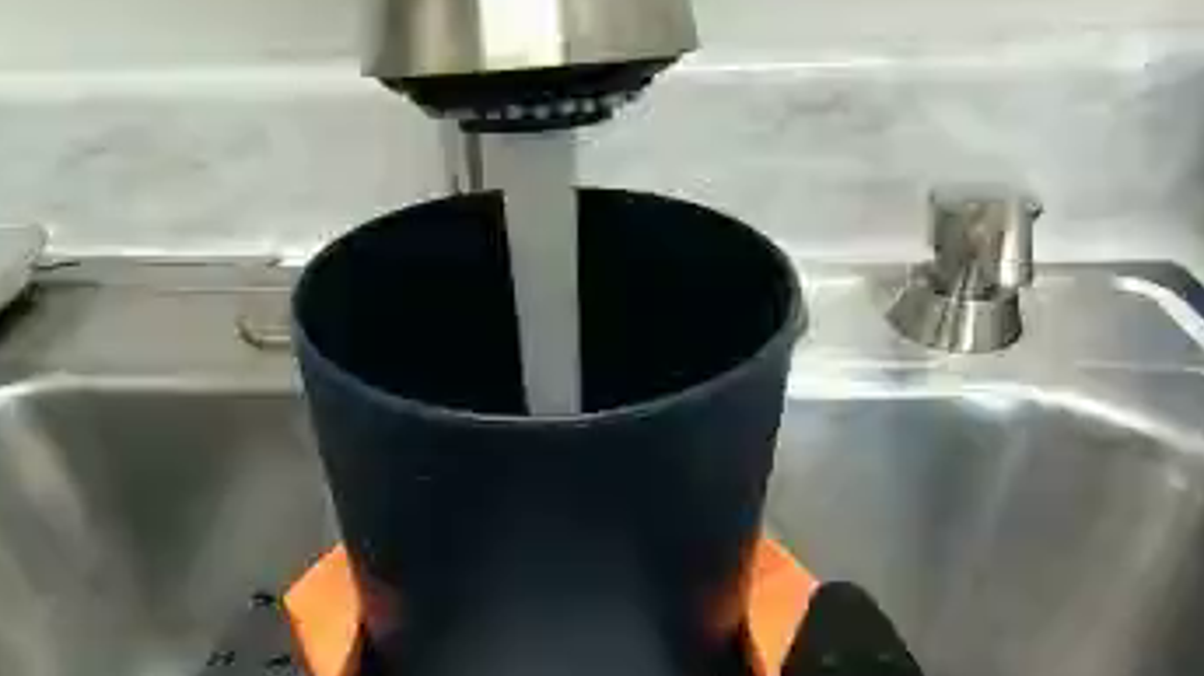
Operator: What is the longest measurement of the faucet at pixel (x=953, y=302)? Roughly is fine. Tell me briefly.
Robot: The span of the faucet at pixel (x=953, y=302) along its longest direction is 7cm.
Operator: Find the distance between the faucet at pixel (x=953, y=302) and the camera. Roughly is fine. Tell me briefly.
Robot: Seen from the camera, the faucet at pixel (x=953, y=302) lies at a depth of 35cm.
